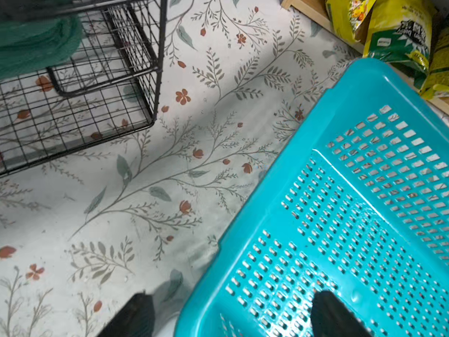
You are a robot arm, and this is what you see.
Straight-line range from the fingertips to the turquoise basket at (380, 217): 27.1 cm.
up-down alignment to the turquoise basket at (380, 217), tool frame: Down 9.9 cm.
